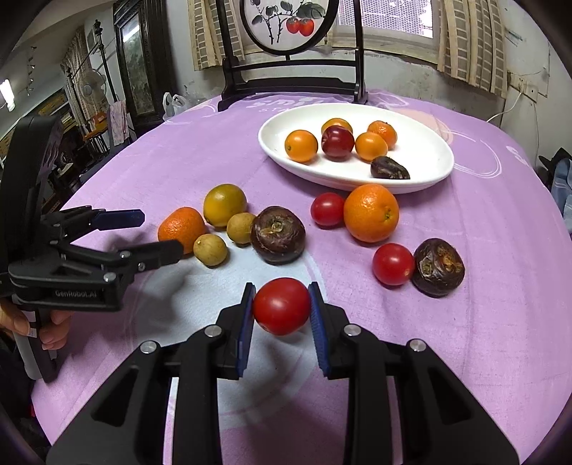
range to pixel [252, 113]	40.0 centimeters
more remote of the red cherry tomato at pixel [282, 306] and pixel [297, 257]	pixel [297, 257]
the red cherry tomato at pixel [282, 306] to pixel [168, 122] dist	54.6 centimeters
pixel [168, 221] depth estimate	16.9 centimeters
camera range gap pixel [349, 240] over pixel [322, 329]	9.4 centimeters
range pixel [322, 329] to pixel [252, 113]	43.5 centimeters
pixel [316, 94] depth from viewpoint	46.2 centimeters
pixel [168, 122] depth from viewpoint	44.4 centimeters
